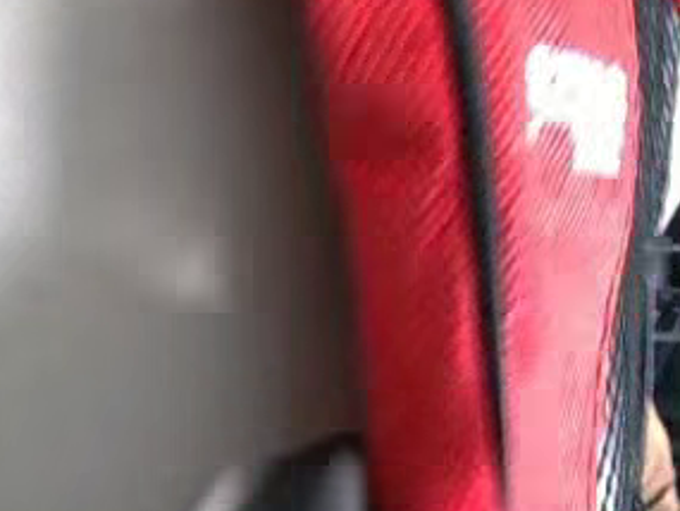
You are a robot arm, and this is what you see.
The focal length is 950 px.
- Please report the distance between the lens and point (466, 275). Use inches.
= 4.2
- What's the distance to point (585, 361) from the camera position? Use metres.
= 0.153
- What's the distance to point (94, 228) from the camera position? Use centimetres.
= 10.6
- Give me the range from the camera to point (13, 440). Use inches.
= 3.9
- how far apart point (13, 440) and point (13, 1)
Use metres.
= 0.043
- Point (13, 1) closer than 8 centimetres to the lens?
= No
